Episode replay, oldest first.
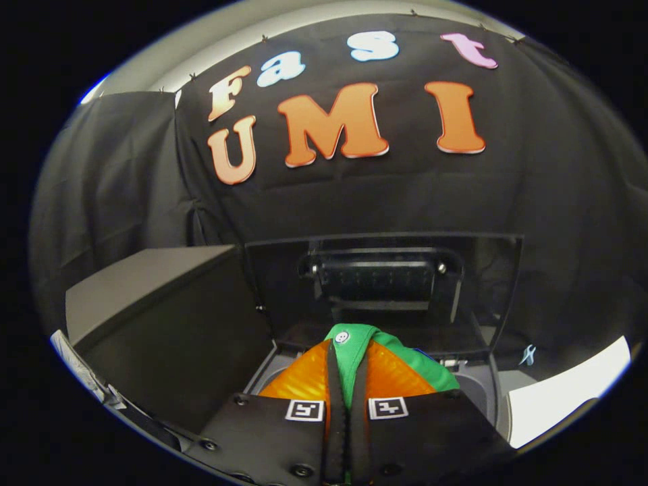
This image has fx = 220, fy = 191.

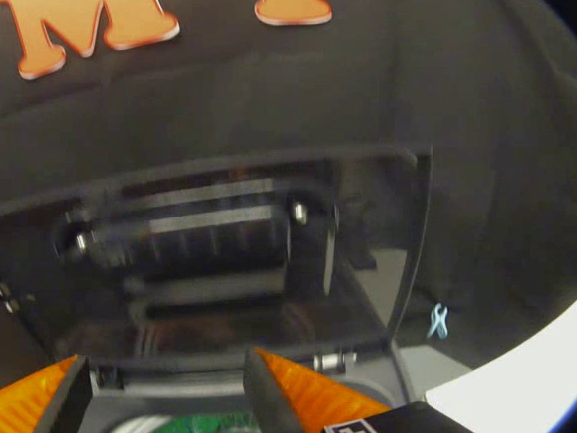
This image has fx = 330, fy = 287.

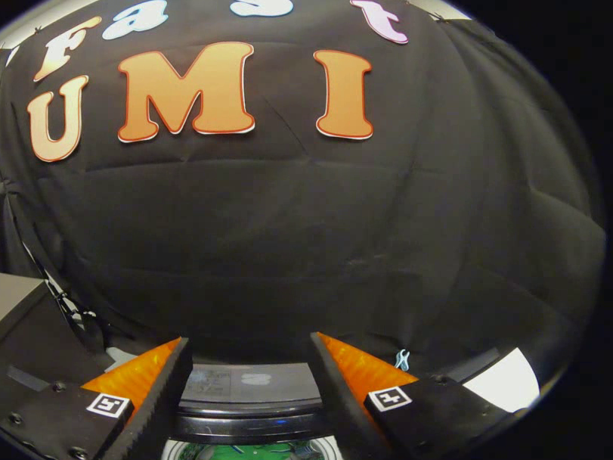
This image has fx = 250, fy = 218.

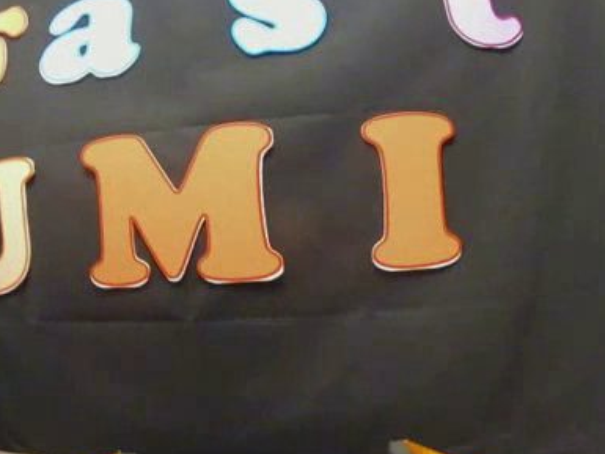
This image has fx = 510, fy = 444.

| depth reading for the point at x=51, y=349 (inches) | 38.6 |
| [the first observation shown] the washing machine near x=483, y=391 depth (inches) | 7.1 |
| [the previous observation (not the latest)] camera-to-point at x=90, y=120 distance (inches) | 17.7 |
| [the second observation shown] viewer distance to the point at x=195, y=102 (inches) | 24.7 |
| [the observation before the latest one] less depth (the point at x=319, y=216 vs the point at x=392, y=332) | point at x=319, y=216 |
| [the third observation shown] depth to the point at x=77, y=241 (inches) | 24.2 |
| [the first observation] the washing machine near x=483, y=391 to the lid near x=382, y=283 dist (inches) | 10.1 |
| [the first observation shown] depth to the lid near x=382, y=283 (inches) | 10.9 |
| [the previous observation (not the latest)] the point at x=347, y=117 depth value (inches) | 23.5 |
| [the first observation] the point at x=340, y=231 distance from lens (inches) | 32.7 |
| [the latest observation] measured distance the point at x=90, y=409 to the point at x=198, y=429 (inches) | 9.9 |
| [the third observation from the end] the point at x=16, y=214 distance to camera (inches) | 7.4 |
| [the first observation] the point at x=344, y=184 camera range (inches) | 29.4 |
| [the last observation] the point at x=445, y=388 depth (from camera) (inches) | 35.5 |
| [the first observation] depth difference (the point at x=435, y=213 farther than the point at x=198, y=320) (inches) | 15.5 |
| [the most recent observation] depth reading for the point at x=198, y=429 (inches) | 37.3 |
